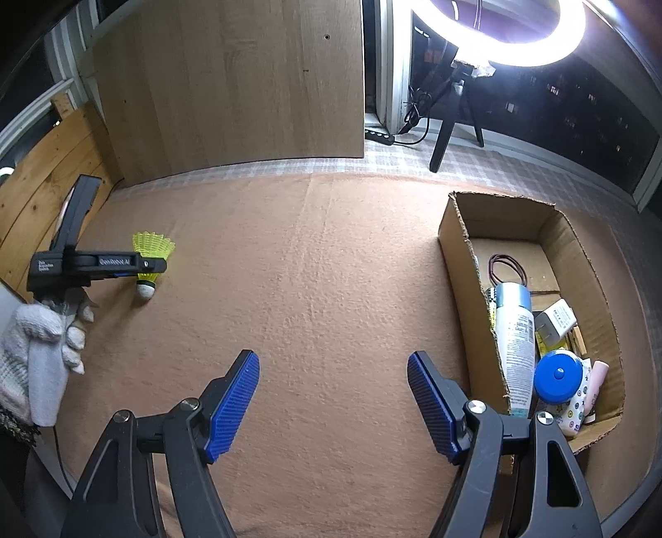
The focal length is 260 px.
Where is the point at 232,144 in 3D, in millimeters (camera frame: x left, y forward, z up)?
(174, 371, 249)

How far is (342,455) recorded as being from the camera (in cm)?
17.3

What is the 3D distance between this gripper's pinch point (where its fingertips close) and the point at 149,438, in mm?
96

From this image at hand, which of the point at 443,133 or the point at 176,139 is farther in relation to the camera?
the point at 176,139

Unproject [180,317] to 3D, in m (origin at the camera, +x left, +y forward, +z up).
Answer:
(0.169, 0.247, -0.033)

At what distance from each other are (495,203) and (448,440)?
0.259 metres

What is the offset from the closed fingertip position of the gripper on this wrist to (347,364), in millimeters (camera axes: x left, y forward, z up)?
(-12, 84, -30)

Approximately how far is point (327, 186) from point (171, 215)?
0.831ft

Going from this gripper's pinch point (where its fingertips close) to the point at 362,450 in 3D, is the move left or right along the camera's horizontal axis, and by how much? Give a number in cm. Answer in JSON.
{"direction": "right", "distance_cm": 2.3}

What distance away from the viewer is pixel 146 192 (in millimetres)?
402

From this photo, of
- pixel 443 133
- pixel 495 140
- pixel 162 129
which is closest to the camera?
pixel 443 133

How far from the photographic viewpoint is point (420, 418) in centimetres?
18.3

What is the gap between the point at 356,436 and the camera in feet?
0.591

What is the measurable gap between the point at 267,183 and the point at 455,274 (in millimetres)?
285

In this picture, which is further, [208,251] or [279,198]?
[279,198]

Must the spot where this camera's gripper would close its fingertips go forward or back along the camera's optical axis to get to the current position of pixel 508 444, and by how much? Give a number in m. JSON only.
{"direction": "back", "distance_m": 0.072}

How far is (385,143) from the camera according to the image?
0.397 meters

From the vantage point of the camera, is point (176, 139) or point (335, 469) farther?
point (176, 139)

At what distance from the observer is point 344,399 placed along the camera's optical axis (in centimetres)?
19.7

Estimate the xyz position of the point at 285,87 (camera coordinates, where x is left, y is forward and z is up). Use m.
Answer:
(0.070, 0.292, 0.300)

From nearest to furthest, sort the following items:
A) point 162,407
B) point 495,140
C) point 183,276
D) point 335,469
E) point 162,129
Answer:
point 335,469 → point 162,407 → point 183,276 → point 162,129 → point 495,140

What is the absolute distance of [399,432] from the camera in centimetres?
17.8

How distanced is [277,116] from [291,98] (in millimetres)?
38

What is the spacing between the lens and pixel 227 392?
8.2 cm

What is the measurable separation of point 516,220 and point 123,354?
1.650ft

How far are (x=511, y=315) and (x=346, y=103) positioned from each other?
0.349m

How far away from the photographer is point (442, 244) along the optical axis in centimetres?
26.1
